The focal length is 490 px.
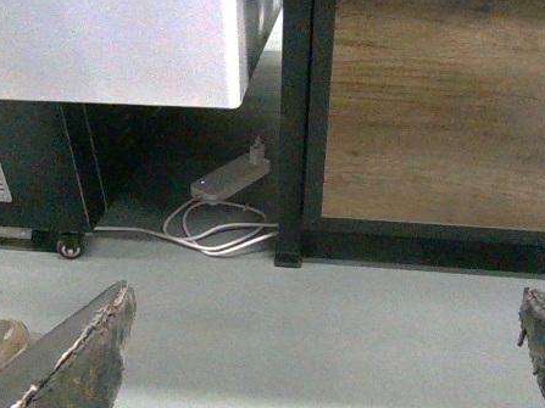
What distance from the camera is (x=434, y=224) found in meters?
0.815

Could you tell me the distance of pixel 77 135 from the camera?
863mm

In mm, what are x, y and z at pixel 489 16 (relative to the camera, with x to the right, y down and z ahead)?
(290, -250, 636)

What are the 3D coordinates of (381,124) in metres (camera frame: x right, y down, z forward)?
(0.164, -0.119, 0.729)

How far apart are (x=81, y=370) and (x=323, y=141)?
26.91 inches

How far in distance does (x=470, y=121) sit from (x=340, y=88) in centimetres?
19.9

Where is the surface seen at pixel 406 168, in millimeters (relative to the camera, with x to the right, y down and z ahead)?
(211, -56, 761)

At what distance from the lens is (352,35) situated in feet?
2.188

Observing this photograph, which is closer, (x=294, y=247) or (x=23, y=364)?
(x=23, y=364)

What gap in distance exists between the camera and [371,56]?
2.227ft

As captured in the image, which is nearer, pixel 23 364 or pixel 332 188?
pixel 23 364

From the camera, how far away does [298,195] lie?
0.814 metres

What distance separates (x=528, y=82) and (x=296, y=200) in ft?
1.280

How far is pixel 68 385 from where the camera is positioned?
7.5 cm

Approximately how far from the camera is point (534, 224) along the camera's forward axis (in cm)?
79.4

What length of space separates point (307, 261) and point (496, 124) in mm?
409

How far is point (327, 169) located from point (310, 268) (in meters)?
0.222

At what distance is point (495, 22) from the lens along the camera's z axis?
2.095 ft

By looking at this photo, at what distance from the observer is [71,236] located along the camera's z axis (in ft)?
3.076

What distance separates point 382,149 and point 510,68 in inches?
8.25

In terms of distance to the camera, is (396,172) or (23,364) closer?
(23,364)
